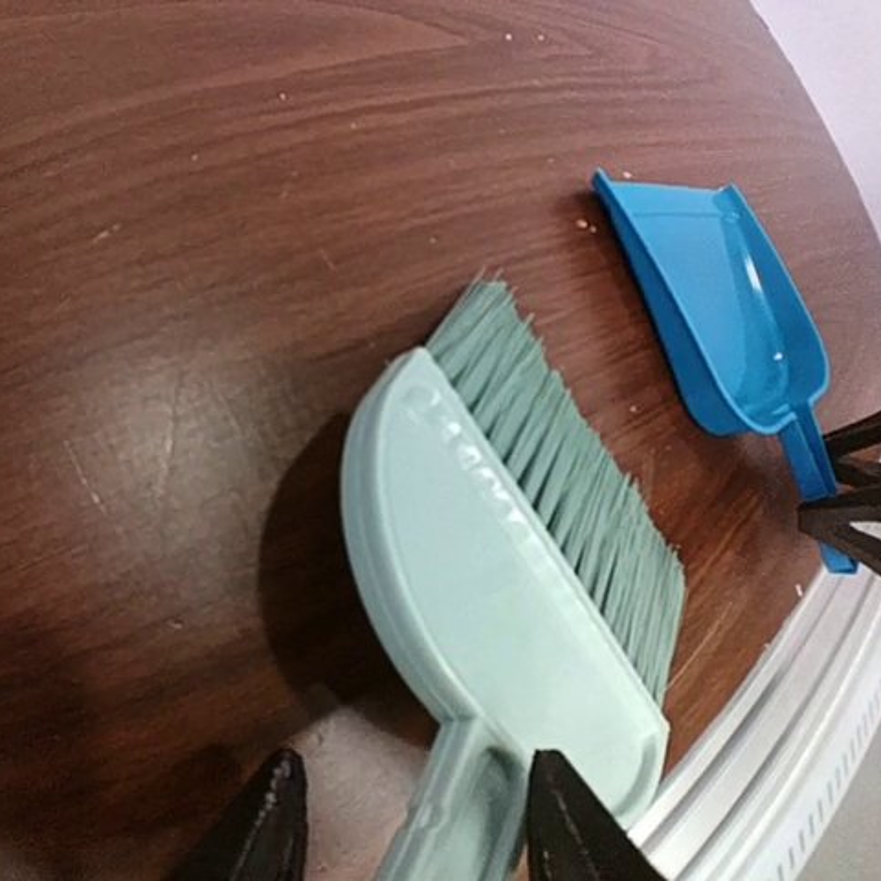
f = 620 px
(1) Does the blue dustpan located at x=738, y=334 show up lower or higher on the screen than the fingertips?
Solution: In the frame, the blue dustpan located at x=738, y=334 appears higher than the fingertips.
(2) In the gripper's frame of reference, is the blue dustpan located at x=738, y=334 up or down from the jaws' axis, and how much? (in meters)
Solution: Shift 0.037 meters up.
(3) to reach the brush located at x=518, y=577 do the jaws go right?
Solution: yes
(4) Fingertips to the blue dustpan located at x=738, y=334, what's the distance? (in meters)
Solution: About 0.232 meters straight-line.
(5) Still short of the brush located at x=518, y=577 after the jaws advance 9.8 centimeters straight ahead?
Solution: no
